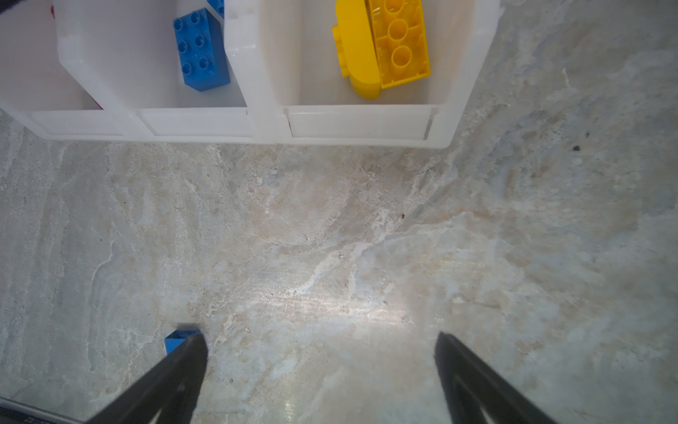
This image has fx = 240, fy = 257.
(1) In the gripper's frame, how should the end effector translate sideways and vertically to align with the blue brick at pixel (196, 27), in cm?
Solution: Move the gripper 9.9 centimeters to the left and 12.6 centimeters up.
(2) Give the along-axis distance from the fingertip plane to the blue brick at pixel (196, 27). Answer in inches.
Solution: Estimated 6.8 inches.
